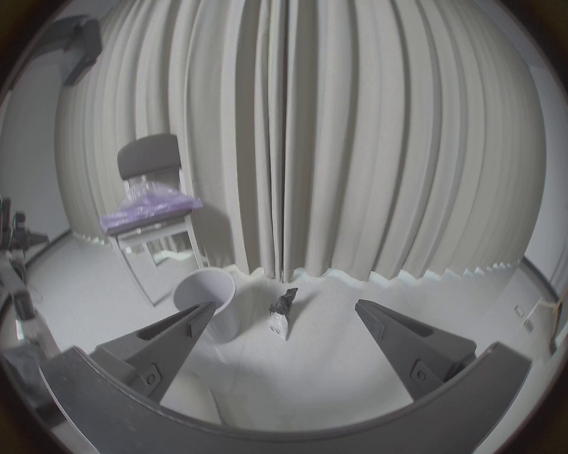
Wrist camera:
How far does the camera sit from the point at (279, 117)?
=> about 0.476 meters
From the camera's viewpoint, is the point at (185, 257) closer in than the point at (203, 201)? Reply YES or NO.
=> NO
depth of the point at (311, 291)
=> about 0.745 meters
